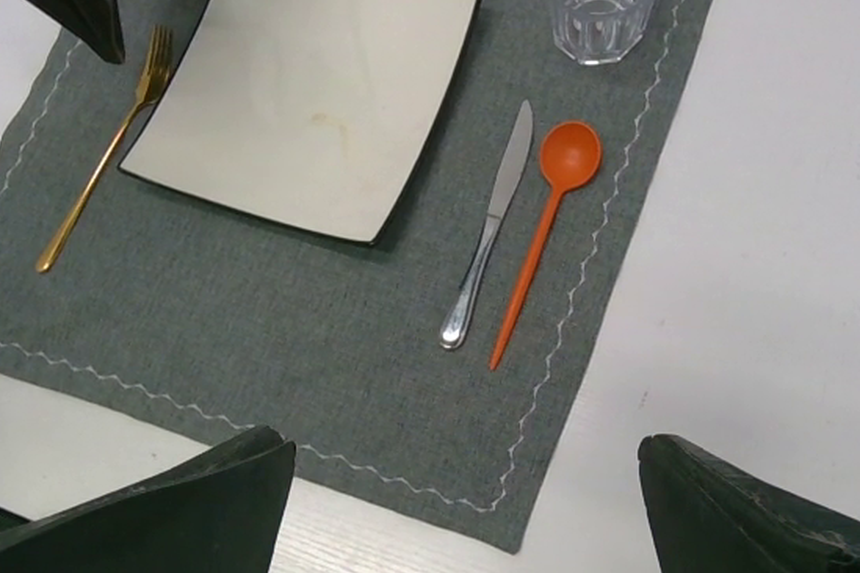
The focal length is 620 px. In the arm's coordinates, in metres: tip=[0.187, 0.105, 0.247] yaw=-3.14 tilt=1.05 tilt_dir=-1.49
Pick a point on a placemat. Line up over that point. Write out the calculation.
Placemat: at (187, 315)
Where the gripper would land: (520, 460)
Gap right in the image ≈ -0.237 m
Gap up in the image ≈ 0.101 m
Image right, in the arm's axes = (cos(yaw), sin(yaw)) = (cos(-3.14), sin(-3.14)) = (-1.000, -0.002)
Image up, in the arm's axes = (-sin(yaw), cos(yaw)) = (0.002, -1.000)
Move = gap right × image right + gap up × image up = -0.237 × (-1.000, -0.002) + 0.101 × (0.002, -1.000) = (0.237, -0.101) m
Target = tip + move = (0.187, 0.105) + (0.237, -0.101) = (0.424, 0.004) m
Length of the move = √(0.237² + (-0.101)²) = 0.258 m
Lined up already (within 0.02 m)? 0.258 ≥ 0.02, so no
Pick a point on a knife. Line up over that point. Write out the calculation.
Knife: at (514, 162)
Where the gripper would land: (520, 460)
Gap right in the image ≈ -0.003 m
Gap up in the image ≈ 0.204 m
Image right, in the arm's axes = (cos(yaw), sin(yaw)) = (cos(-3.14), sin(-3.14)) = (-1.000, -0.002)
Image up, in the arm's axes = (-sin(yaw), cos(yaw)) = (0.002, -1.000)
Move = gap right × image right + gap up × image up = -0.003 × (-1.000, -0.002) + 0.204 × (0.002, -1.000) = (0.003, -0.204) m
Target = tip + move = (0.187, 0.105) + (0.003, -0.204) = (0.190, -0.099) m
Length of the move = √(0.003² + (-0.204)²) = 0.204 m
Lined up already (within 0.02 m)? 0.204 ≥ 0.02, so no
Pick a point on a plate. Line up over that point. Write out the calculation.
Plate: at (295, 116)
Where the gripper would land: (520, 460)
Gap right in the image ≈ -0.163 m
Gap up in the image ≈ 0.248 m
Image right, in the arm's axes = (cos(yaw), sin(yaw)) = (cos(-3.14), sin(-3.14)) = (-1.000, -0.002)
Image up, in the arm's axes = (-sin(yaw), cos(yaw)) = (0.002, -1.000)
Move = gap right × image right + gap up × image up = -0.163 × (-1.000, -0.002) + 0.248 × (0.002, -1.000) = (0.163, -0.248) m
Target = tip + move = (0.187, 0.105) + (0.163, -0.248) = (0.350, -0.143) m
Length of the move = √(0.163² + (-0.248)²) = 0.297 m
Lined up already (within 0.02 m)? 0.297 ≥ 0.02, so no
